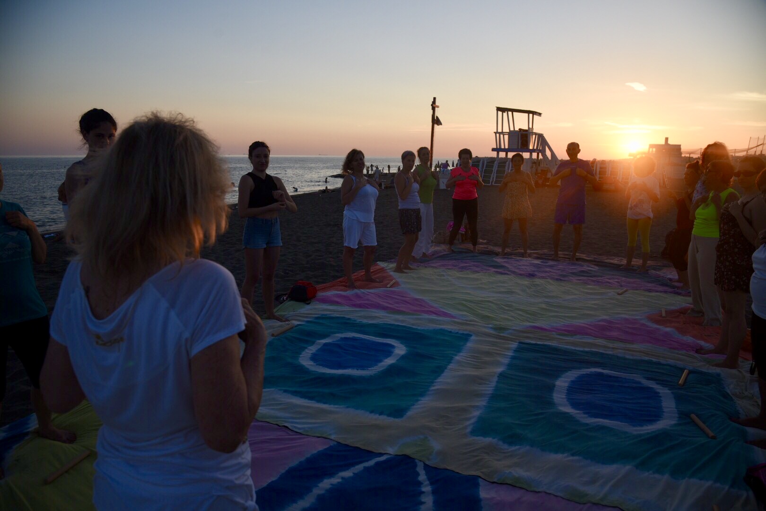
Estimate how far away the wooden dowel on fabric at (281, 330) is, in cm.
482.0
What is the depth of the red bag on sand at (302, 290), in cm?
580.5
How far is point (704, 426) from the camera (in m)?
3.096
